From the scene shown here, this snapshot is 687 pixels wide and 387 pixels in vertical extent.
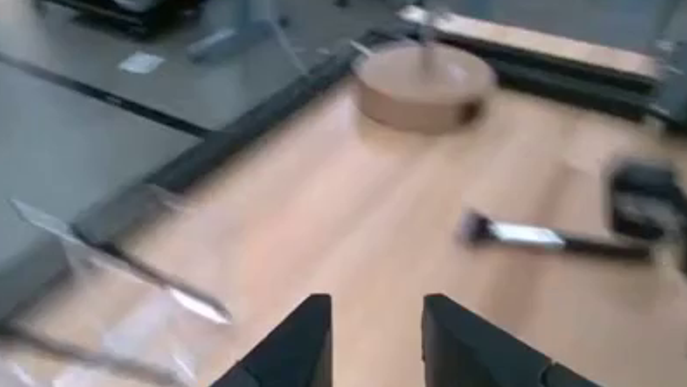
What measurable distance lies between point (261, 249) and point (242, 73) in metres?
2.25

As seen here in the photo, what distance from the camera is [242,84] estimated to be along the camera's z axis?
246.5cm

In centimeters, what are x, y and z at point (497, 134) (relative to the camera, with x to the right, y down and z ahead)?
(14.6, -5.6, 54.4)

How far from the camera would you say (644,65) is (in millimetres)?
666

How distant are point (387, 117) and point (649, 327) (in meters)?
0.29

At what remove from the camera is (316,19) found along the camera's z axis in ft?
9.96

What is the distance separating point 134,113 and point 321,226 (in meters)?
2.03

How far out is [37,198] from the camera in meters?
1.80

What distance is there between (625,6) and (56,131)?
8.994 ft

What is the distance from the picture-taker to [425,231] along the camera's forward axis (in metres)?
0.42

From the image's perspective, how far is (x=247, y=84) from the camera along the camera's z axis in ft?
8.09

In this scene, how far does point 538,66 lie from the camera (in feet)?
2.07

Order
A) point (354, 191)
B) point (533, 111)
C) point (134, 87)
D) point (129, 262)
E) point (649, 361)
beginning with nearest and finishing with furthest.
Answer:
1. point (649, 361)
2. point (129, 262)
3. point (354, 191)
4. point (533, 111)
5. point (134, 87)

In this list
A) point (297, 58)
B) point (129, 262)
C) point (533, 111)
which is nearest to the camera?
point (129, 262)

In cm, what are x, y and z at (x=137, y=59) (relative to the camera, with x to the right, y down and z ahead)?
(-96.7, -62.5, 264.1)

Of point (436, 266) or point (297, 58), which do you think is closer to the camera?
point (436, 266)

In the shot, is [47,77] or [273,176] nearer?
[273,176]

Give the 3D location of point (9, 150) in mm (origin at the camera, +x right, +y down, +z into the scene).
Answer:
(-1222, -159, 2019)

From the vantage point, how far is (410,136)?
1.764 feet

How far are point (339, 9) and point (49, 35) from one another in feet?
4.99

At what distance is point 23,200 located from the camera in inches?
70.59

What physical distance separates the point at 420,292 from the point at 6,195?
1.85 meters

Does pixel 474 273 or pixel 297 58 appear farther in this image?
pixel 297 58
